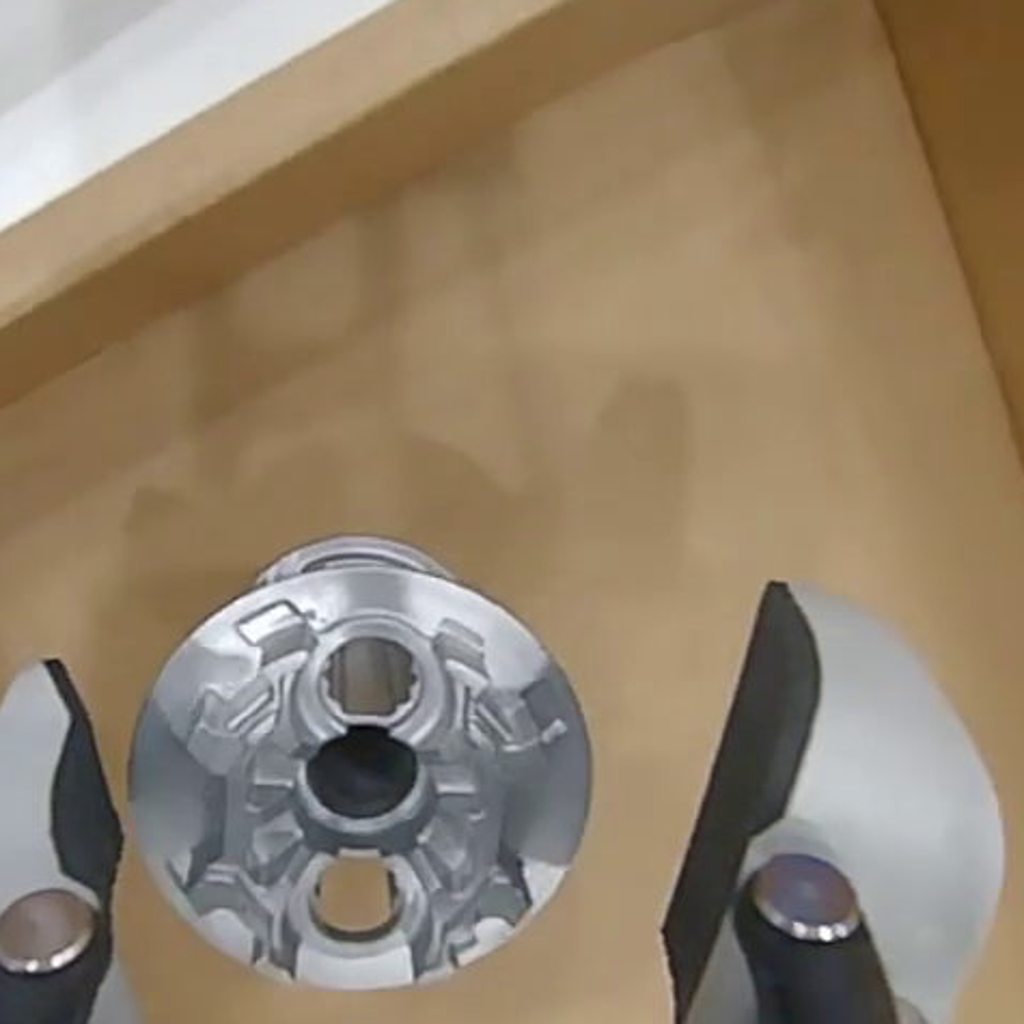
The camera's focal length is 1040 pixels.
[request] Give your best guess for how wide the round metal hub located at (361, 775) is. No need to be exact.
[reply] about 2 in
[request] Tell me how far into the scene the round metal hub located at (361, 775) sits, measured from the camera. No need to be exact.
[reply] about 5 in
